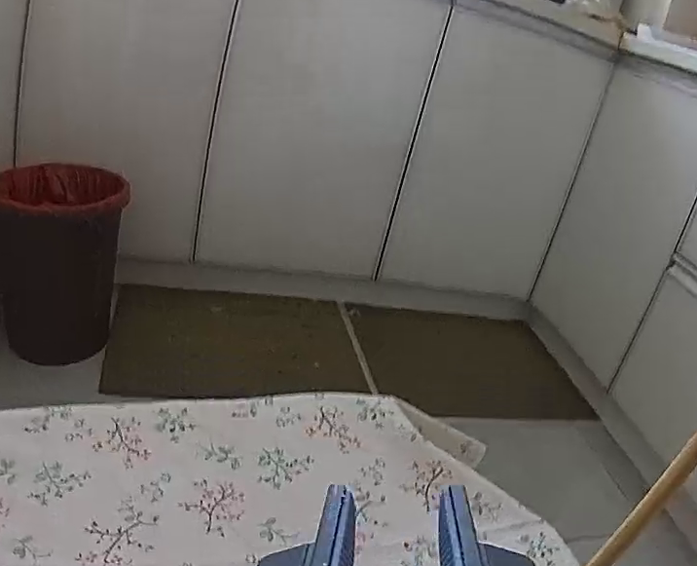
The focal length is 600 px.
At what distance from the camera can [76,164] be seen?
105.7 centimetres

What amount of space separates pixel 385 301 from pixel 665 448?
2.325ft

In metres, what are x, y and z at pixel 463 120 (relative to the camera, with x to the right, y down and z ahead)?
(0.234, -0.343, 1.209)

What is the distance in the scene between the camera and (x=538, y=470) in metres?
1.009

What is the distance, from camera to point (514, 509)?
538mm

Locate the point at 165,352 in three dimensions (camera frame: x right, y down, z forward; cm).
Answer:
(-34.6, 12.3, 109.0)

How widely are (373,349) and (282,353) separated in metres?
0.199

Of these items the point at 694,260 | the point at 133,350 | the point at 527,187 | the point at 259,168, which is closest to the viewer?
the point at 694,260

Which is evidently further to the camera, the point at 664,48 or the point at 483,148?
the point at 483,148

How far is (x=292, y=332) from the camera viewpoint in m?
1.245

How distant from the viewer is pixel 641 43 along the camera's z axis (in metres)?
1.085

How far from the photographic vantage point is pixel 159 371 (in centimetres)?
103.6

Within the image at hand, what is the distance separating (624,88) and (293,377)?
0.921 m

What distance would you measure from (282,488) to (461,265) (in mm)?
970

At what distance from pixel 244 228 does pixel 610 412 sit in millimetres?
857

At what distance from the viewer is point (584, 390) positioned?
1.246 meters

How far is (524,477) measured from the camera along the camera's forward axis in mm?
983

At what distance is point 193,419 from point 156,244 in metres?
0.750

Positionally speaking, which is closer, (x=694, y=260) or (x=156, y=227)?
(x=694, y=260)

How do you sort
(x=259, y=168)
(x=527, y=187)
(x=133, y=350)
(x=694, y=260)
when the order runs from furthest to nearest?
(x=527, y=187)
(x=259, y=168)
(x=133, y=350)
(x=694, y=260)

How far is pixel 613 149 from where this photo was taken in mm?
1185

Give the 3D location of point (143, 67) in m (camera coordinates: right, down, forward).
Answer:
(-0.388, -0.411, 1.040)

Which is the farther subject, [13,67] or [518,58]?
[518,58]
